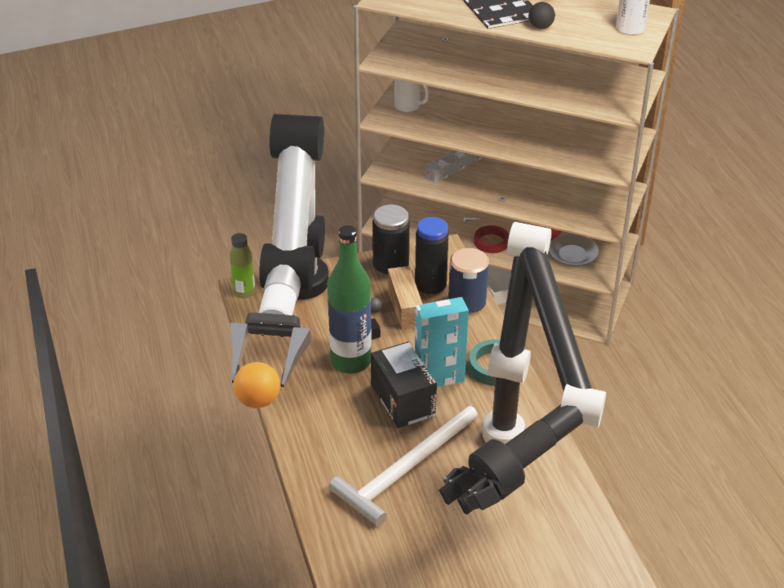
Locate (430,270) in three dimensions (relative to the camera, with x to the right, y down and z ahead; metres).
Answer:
(0.075, -0.045, 2.431)

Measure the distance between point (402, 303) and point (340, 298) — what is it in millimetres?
211

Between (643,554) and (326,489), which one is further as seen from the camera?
(643,554)

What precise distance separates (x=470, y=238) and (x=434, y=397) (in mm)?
1557

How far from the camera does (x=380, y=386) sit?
7.316ft

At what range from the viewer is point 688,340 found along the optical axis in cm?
364.8

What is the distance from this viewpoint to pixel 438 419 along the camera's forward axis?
2.221 m

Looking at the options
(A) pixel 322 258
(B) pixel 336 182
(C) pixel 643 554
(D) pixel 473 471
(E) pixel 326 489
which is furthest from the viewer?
(B) pixel 336 182

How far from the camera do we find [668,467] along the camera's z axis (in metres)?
3.280

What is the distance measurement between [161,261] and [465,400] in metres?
1.888

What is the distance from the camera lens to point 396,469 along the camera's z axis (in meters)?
2.101

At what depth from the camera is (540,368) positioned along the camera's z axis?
355.9 centimetres

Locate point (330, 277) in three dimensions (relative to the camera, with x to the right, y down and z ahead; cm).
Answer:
(-10.8, -2.9, 220.6)

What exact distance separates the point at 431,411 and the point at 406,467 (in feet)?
0.465

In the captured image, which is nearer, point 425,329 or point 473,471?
point 473,471

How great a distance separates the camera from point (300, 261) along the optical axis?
7.351 feet

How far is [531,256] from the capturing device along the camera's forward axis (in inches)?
77.85
